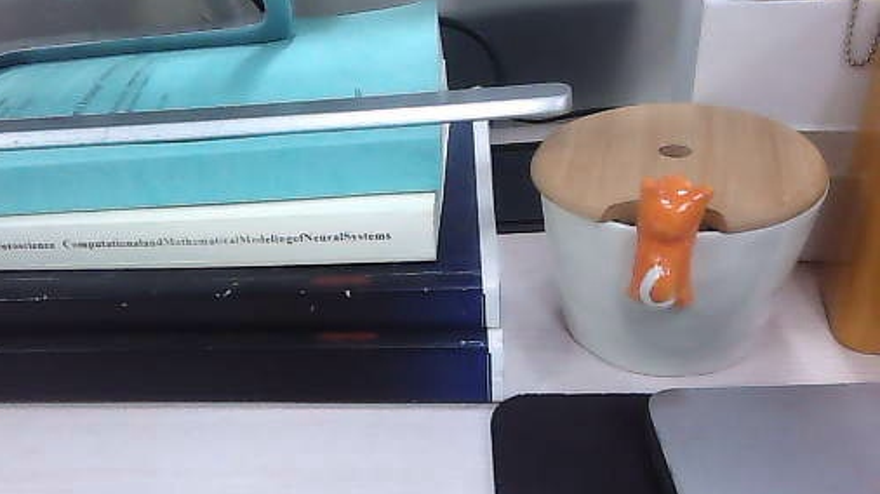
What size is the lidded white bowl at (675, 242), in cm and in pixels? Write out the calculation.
Real size ≈ 11.4 cm
Edge pixels: (680, 105), (680, 374)
Size in the image = 374 − 105 = 269 px
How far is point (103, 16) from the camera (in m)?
0.492
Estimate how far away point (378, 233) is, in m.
0.321
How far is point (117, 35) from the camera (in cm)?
45.8
